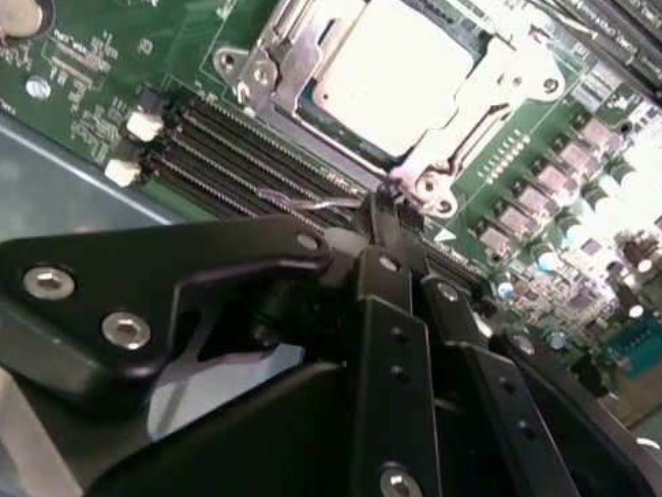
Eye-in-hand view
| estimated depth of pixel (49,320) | 6.9 cm |
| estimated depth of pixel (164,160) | 20.0 cm |
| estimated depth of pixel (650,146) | 18.9 cm |
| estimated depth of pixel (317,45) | 17.3 cm |
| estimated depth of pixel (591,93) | 18.1 cm |
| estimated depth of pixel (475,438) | 8.6 cm |
